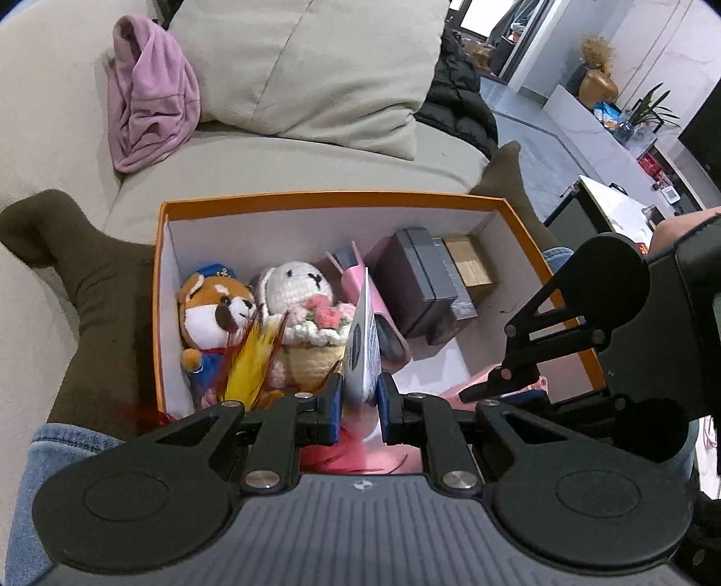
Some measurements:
So how far away from us is the spot at pixel (317, 87) in this picture (meters)? A rough figure will do. Digits only. Answer: 0.37
Where along the depth axis is the spot at pixel (556, 180), counting from the camera (meters)? A rough figure will do. Digits only. Answer: 1.52
Tell me how much more distant the spot at pixel (471, 37) is than the spot at pixel (169, 96). (Unit: meters) A rough figure will do. Digits only. Answer: 2.19
which is nearer, the spot at pixel (538, 193) or the spot at pixel (460, 310) Answer: spot at pixel (460, 310)
